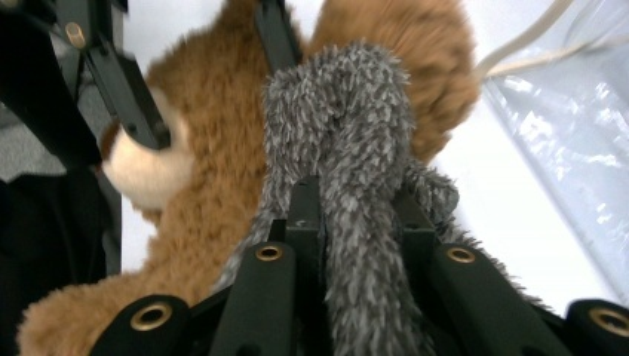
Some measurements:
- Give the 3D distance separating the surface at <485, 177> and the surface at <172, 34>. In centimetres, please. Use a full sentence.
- A straight line from the surface at <485, 177> to the surface at <172, 34> would be 30.8 centimetres long.
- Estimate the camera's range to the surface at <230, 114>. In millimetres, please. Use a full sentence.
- The surface at <230, 114> sits 143 millimetres from the camera.
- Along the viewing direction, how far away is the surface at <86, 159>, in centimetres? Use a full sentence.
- Relative to the camera, the surface at <86, 159> sits at a depth of 47.6 centimetres.
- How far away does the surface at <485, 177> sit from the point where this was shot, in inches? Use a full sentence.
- From where the picture was taken, the surface at <485, 177> is about 9.3 inches away.
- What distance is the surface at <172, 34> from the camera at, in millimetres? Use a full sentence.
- The distance between the lens and the surface at <172, 34> is 313 millimetres.
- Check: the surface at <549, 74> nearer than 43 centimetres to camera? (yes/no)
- Yes.
